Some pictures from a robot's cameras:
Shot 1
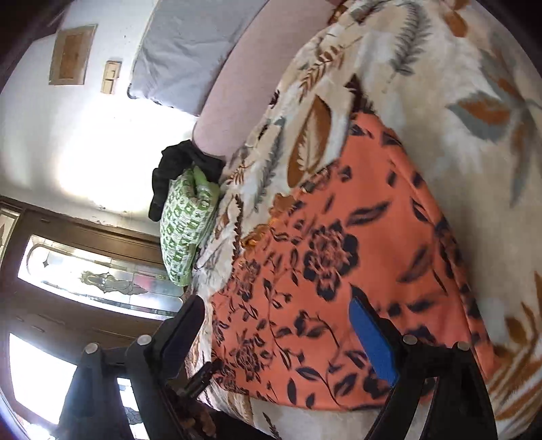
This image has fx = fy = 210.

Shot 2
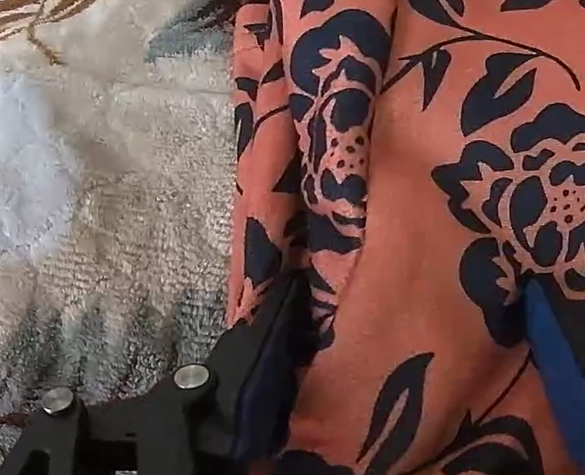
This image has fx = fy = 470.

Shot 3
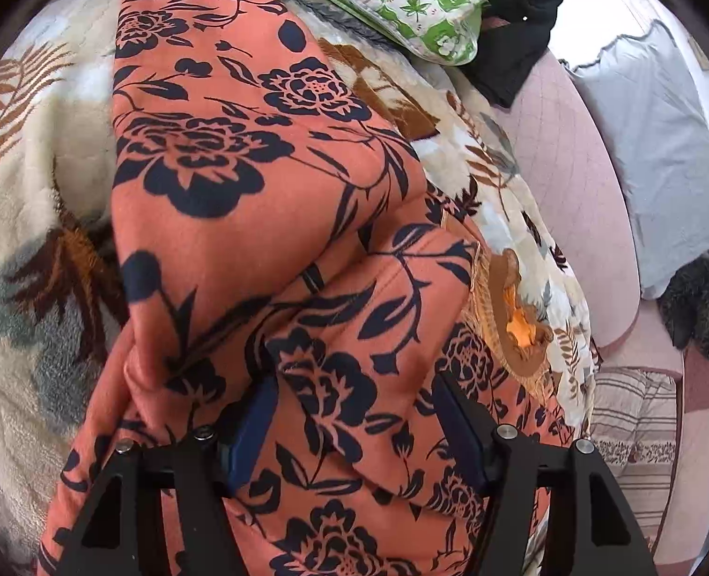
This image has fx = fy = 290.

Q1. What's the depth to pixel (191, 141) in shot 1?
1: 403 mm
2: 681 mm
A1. 2

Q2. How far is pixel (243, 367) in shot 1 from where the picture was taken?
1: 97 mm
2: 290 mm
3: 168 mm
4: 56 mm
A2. 2

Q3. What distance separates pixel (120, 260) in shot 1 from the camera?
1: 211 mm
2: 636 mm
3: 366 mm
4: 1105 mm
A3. 4

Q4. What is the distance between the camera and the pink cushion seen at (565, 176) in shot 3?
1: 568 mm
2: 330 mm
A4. 2

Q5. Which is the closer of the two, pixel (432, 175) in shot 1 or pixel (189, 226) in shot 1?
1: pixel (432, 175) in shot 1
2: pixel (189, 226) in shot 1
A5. 1

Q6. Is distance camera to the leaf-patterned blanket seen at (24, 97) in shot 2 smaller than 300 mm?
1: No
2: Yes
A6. 2

